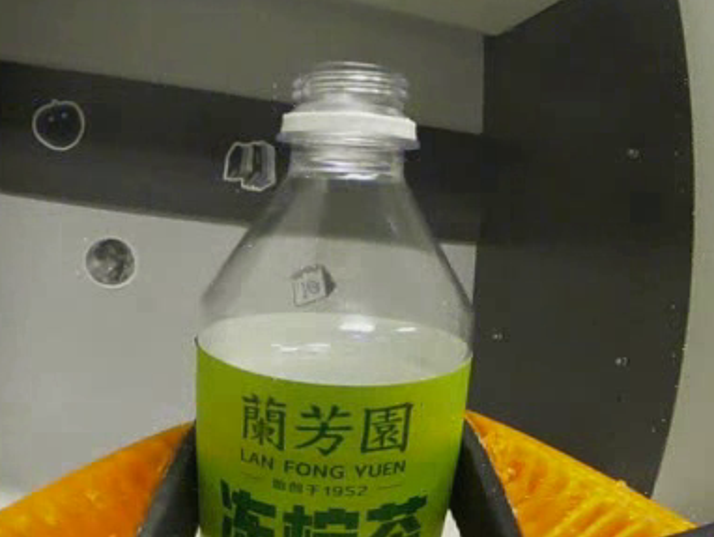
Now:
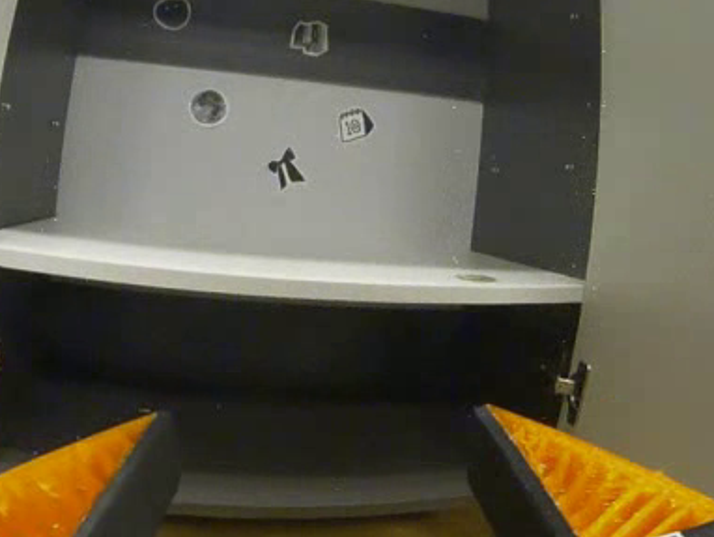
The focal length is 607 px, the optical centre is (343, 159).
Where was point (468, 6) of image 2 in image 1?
[458, 118]
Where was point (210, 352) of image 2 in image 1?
out of view
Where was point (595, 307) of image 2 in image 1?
out of view
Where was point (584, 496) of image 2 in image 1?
on the gripper
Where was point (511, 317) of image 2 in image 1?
hidden
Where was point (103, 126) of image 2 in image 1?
out of view
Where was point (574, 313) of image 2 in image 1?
out of view
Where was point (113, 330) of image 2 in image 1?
out of view
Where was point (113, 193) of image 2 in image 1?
out of view
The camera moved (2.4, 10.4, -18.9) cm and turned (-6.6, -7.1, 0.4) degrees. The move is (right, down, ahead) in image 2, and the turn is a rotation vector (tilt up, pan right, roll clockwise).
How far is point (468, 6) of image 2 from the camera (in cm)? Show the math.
Same point in image 1: (458, 118)
Lens distortion: too large to triangulate
Depth by eye ≈ 71.0 cm
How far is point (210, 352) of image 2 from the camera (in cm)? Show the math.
Same point in image 1: out of view, so can't triangulate
Depth by eye ≈ 62.8 cm
